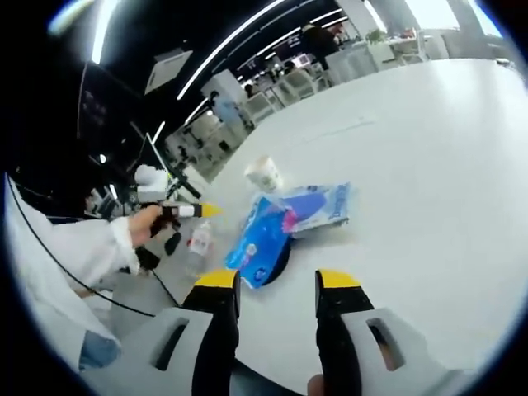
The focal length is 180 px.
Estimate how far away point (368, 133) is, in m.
0.367
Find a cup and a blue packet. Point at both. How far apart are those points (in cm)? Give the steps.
Cup: at (262, 173), depth ≈ 38.6 cm
Blue packet: at (253, 256), depth ≈ 26.2 cm
Offset in the image plane ≈ 14.3 cm
Depth offset = 38.6 − 26.2 = 12.4 cm
Straight-line distance = √(offset in the image plane² + depth offset²) = √(14.3² + 12.4²) = 18.9 cm
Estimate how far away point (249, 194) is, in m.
0.505
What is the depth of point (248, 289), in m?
0.262
